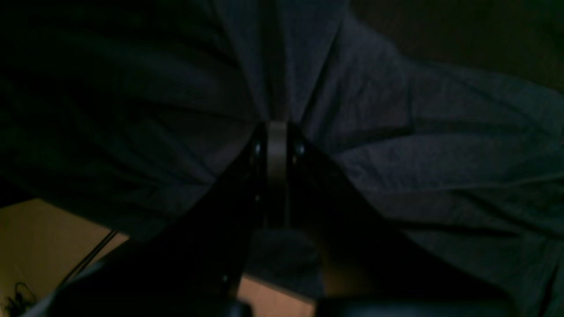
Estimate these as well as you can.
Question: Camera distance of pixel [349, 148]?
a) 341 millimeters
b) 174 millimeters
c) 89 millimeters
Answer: b) 174 millimeters

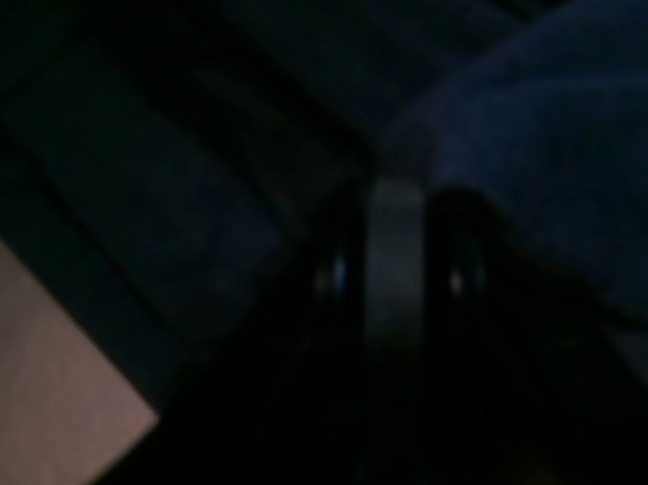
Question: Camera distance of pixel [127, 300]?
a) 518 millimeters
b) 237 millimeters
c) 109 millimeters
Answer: b) 237 millimeters

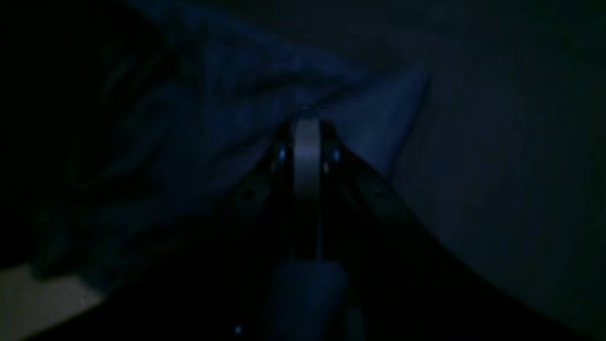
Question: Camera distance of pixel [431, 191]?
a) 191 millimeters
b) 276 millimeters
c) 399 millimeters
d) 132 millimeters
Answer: a) 191 millimeters

